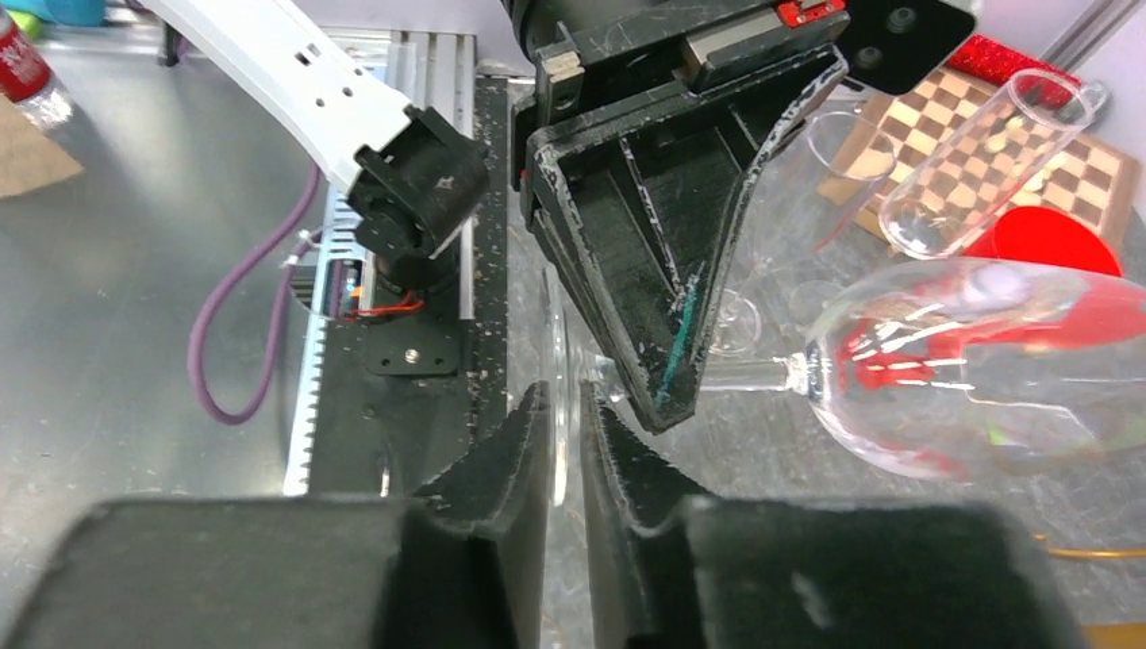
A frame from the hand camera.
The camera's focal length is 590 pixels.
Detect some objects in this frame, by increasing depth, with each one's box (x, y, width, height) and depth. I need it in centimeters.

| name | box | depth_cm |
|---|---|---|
| clear glass cup | [880, 69, 215, 191] | 36.2 |
| red plastic cup | [962, 207, 161, 70] | 38.9 |
| wooden chessboard | [841, 68, 300, 183] | 62.3 |

